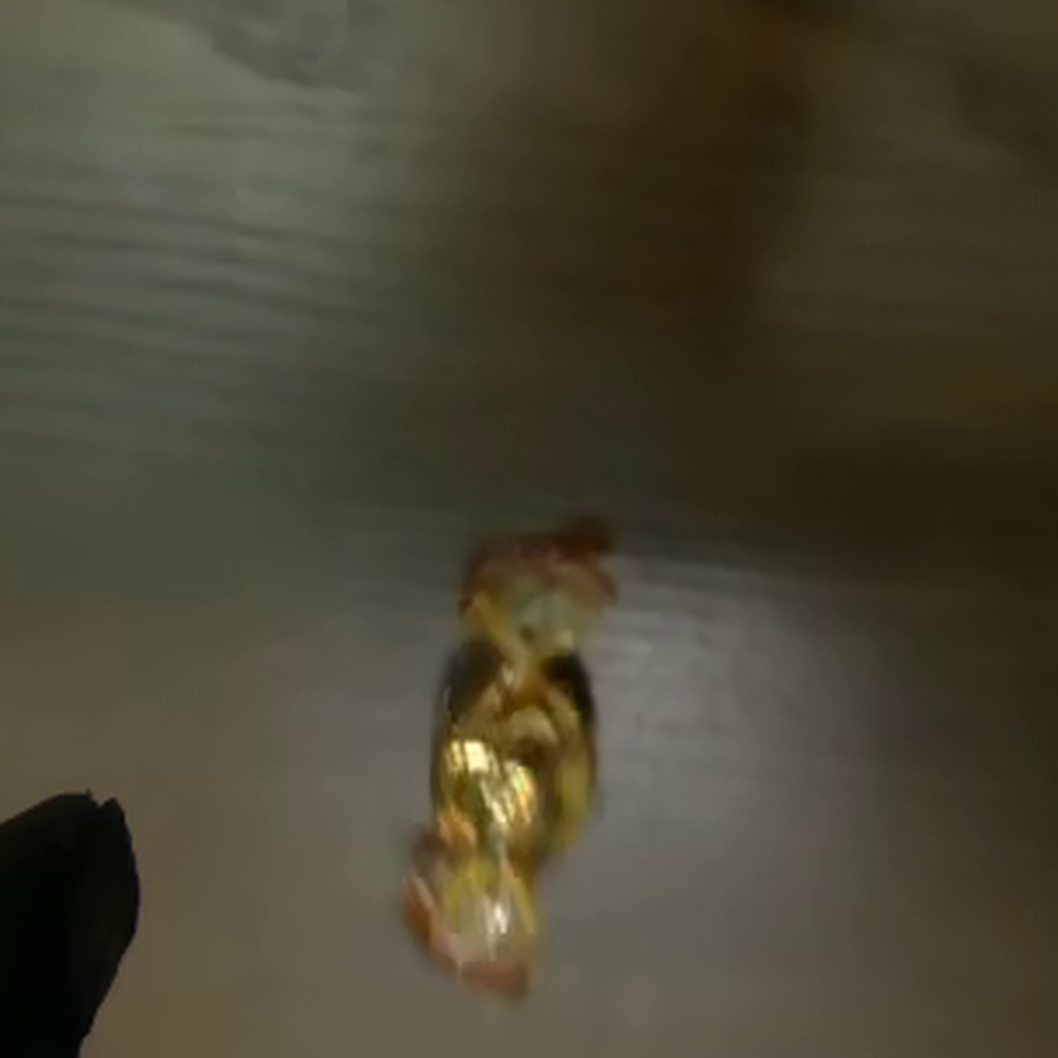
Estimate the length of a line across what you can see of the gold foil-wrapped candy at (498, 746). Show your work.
Real size ≈ 2.1 cm
Edge pixels: (435, 736), (599, 764)
Size in pixels = √((599 − 435)² + (764 − 736)²) = 166 px
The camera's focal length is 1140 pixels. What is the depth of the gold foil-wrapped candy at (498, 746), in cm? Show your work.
Depth = focal length × real size ÷ size in pixels = 1140 × 2.1 ÷ 166 = 14.4 cm
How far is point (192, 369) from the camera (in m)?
0.137
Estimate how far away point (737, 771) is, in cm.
15.4
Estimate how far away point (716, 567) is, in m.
0.146
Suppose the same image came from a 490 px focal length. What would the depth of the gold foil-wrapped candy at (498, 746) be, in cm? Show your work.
Depth = focal length × real size ÷ size in pixels = 490 × 2.1 ÷ 166 = 6.2 cm
